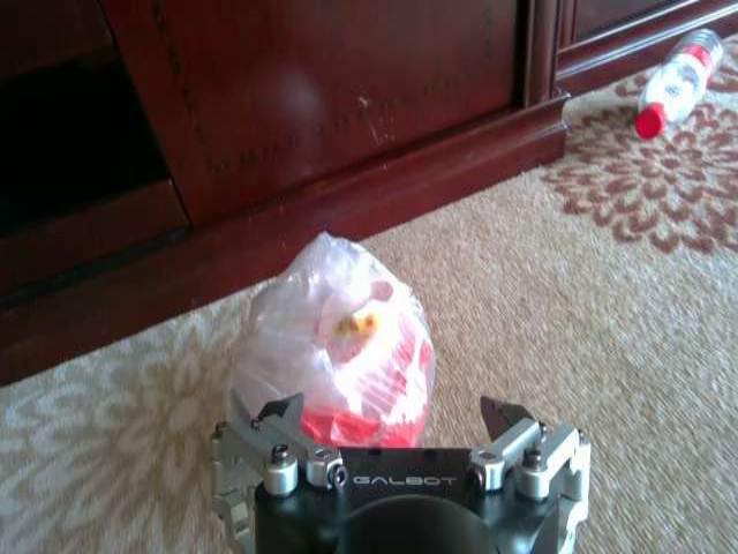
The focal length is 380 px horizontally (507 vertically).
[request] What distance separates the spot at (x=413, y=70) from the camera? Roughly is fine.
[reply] 48 cm
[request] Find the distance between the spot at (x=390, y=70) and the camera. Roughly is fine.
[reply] 47 cm
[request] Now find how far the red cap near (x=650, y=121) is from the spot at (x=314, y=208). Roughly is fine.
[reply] 46 cm
